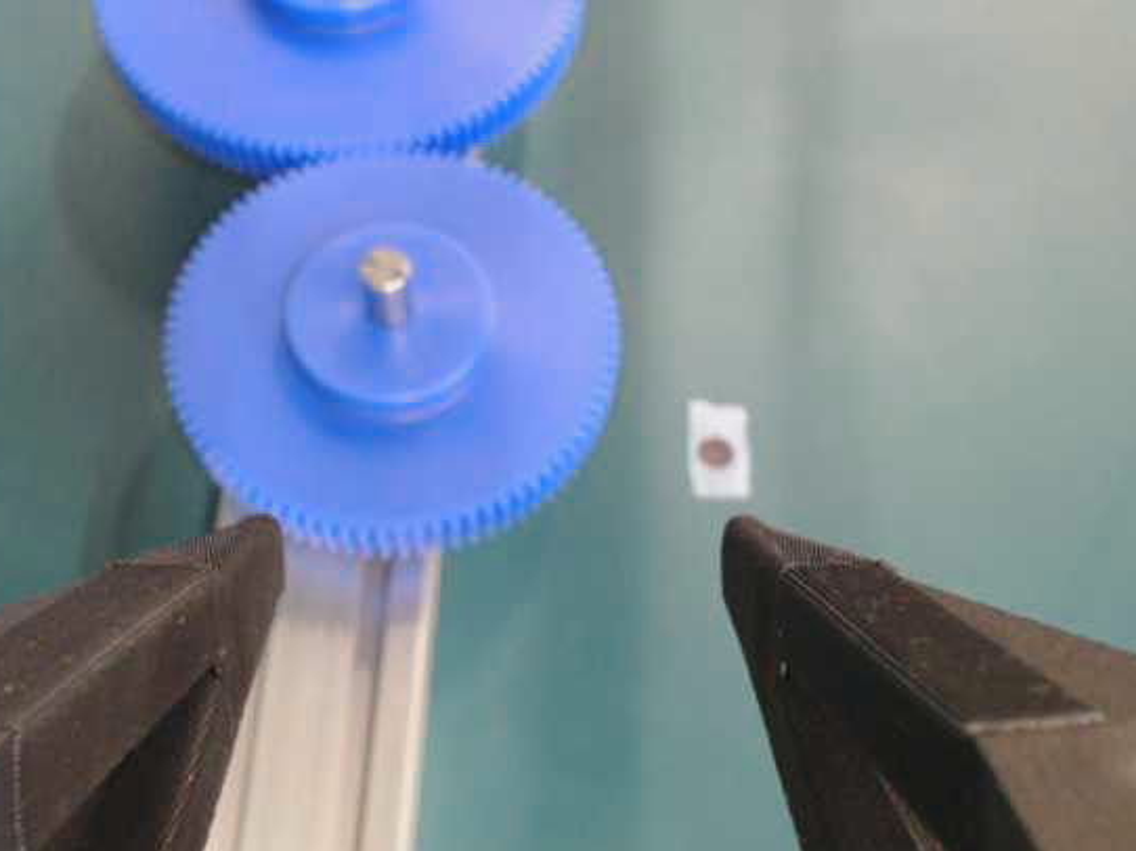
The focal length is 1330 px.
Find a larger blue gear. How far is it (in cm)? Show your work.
Position in the image: (265, 89)
Edges: (130, 88), (552, 88)
Apparent size = 552 - 130 = 422 px
Real size ≈ 13.0 cm
Distance from the camera = focal length × real size / apparent size = 1330 × 13.0 / 422 = 41.0 cm
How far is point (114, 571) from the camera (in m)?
0.138
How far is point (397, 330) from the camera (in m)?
0.356
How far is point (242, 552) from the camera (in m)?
0.148
